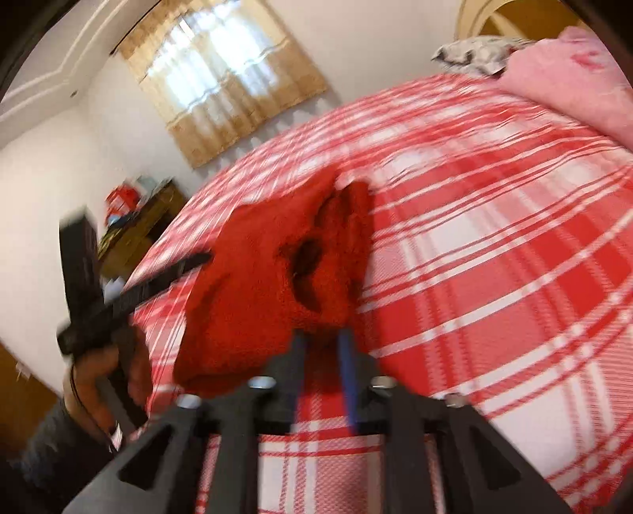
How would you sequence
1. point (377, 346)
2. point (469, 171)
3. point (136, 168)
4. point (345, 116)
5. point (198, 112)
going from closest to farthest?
1. point (377, 346)
2. point (469, 171)
3. point (345, 116)
4. point (198, 112)
5. point (136, 168)

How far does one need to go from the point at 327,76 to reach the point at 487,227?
2.117m

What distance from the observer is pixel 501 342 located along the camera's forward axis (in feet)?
0.339

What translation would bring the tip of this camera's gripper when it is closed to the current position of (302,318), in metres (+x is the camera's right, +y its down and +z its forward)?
(-0.011, -0.009, 0.011)

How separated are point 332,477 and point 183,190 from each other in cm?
290.2

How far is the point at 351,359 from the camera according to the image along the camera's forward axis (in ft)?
0.295

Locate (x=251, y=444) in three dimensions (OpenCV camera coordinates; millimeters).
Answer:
(-18, 45, 50)

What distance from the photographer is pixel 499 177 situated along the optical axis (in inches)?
7.65

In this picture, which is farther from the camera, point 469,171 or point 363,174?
point 363,174

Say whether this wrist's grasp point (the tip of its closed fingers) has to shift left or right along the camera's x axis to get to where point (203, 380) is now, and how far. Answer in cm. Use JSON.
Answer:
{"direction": "left", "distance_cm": 10.8}

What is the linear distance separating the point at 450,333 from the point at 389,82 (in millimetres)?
2224

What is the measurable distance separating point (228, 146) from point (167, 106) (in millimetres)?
832

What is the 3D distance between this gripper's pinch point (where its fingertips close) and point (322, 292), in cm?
4.0

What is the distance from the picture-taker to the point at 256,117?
173.1 centimetres

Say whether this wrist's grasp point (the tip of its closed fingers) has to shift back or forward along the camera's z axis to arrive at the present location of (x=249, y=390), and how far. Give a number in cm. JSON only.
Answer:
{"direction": "back", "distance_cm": 5.7}

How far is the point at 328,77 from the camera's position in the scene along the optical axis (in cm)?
155.3

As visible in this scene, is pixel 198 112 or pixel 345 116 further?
pixel 198 112

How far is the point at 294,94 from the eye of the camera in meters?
1.633

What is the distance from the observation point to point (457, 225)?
0.617ft

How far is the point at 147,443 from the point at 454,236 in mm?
229

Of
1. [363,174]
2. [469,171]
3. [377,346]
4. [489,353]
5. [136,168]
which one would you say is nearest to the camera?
[489,353]

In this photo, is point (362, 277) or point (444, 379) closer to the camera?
point (444, 379)

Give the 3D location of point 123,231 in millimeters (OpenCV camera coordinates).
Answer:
(-1638, -340, 1522)

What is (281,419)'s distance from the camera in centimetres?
6.4

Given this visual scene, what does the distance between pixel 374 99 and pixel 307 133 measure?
34.0cm

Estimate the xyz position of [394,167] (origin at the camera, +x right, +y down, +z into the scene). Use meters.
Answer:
(0.108, -0.149, 0.313)

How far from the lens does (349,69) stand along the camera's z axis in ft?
4.881
